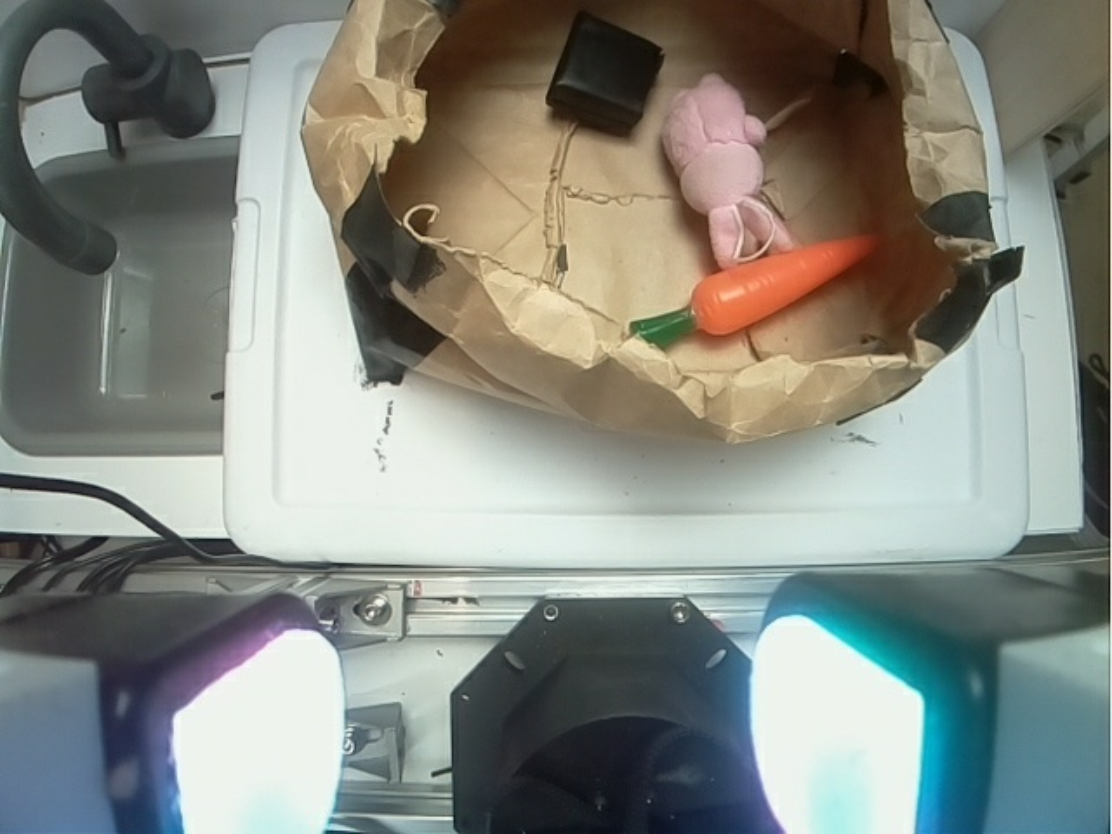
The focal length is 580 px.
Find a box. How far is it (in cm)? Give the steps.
Location: (603, 72)
Edge pixels: (560, 58), (649, 94)
Apparent size = √((649 − 560)² + (94 − 58)²) = 96 px
True size ≈ 4.8 cm
Distance = focal length × true size / apparent size = 580 × 4.8 / 96 = 29.0 cm
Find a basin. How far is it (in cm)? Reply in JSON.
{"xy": [131, 330], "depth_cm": 30.5}
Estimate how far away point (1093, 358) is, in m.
0.279
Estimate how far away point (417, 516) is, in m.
0.283
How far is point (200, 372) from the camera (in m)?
0.301
